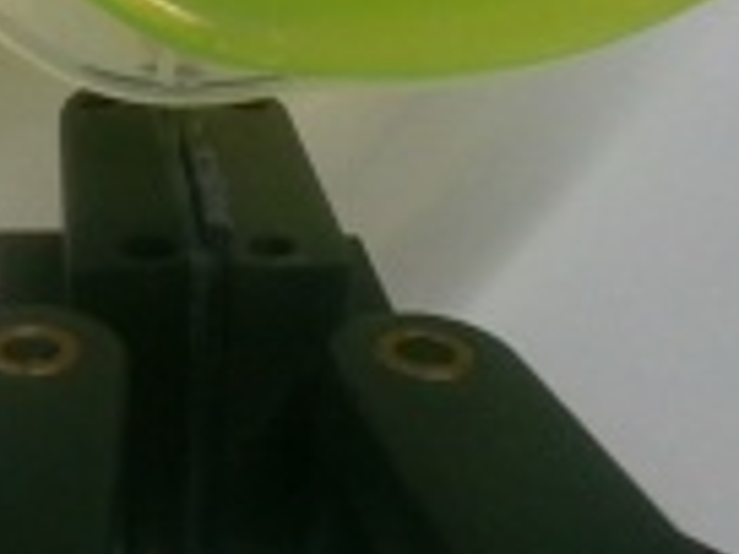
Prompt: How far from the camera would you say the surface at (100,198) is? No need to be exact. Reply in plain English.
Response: Somewhere near 4 inches.

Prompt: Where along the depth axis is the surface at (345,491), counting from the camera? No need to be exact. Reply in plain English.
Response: Maybe 3 inches.

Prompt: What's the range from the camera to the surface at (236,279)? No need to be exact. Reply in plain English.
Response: The surface at (236,279) sits about 3 inches away.

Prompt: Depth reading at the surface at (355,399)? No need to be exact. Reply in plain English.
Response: Looks like 3 inches.

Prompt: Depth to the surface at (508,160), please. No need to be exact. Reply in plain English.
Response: About 6 inches.

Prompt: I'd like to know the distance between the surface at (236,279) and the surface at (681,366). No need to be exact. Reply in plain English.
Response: About 4 inches, straight-line.

